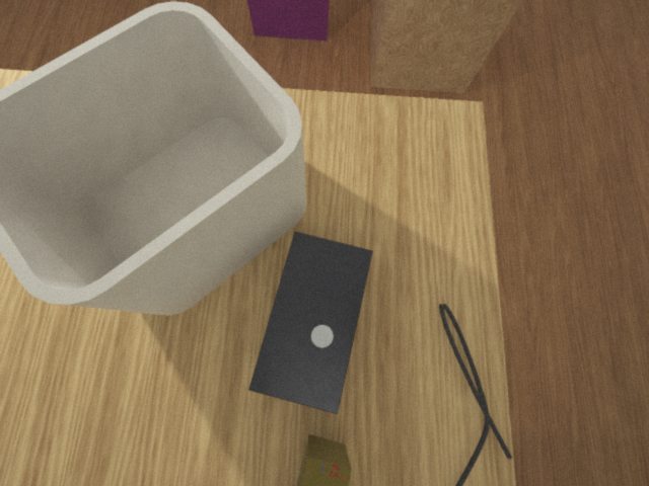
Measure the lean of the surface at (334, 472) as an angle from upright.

about 90°

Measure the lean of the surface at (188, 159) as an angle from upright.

about 90°

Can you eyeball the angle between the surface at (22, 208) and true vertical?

about 0°

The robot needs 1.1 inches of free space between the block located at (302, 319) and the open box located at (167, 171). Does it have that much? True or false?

false

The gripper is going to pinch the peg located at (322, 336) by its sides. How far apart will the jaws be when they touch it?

about 0.6 inches

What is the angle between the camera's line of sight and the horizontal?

about 75°

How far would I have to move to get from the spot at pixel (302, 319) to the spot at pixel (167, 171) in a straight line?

about 8.2 inches

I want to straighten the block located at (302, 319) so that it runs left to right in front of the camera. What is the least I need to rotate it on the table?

about 76°

